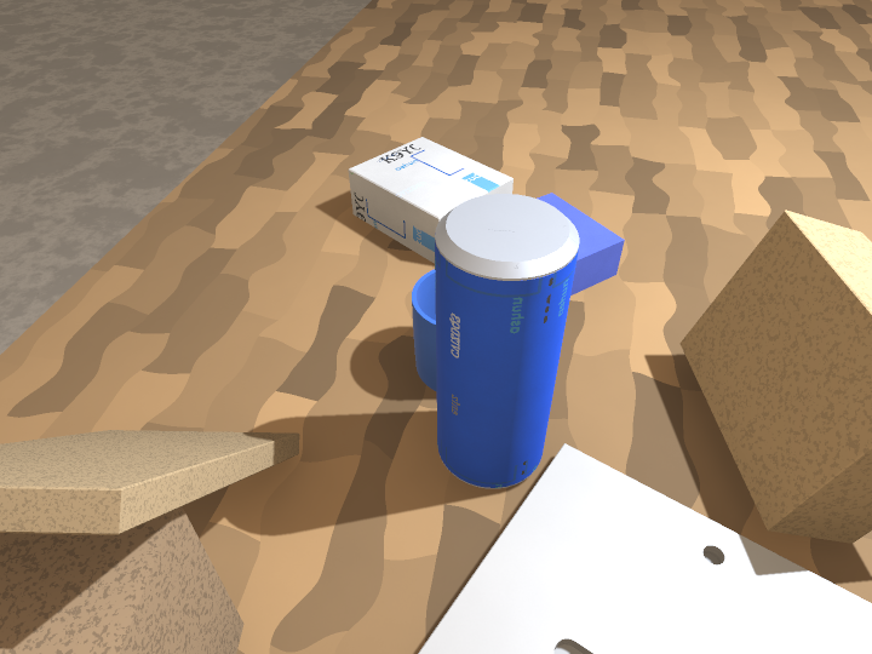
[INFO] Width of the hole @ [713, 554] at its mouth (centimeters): 0.9 centimeters
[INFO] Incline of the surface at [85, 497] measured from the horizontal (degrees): 42 deg
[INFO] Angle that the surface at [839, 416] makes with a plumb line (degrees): 18 deg
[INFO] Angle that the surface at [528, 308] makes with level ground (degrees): 90 deg
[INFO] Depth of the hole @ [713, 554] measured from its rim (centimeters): 0.7 centimeters
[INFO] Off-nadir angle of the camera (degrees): 48 deg
